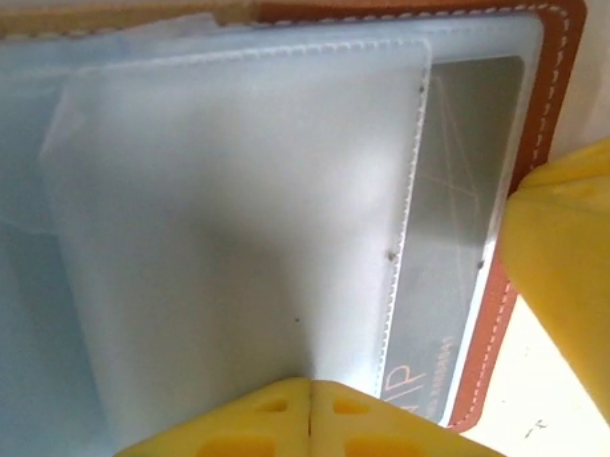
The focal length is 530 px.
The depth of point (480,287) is 109 mm.
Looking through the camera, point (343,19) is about 70 mm away.
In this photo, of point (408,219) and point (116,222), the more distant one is point (408,219).
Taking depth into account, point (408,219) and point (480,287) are 29 mm apart.
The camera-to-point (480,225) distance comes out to 100 mm.
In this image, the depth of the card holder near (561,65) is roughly 89 mm.
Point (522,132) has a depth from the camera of 93 mm.
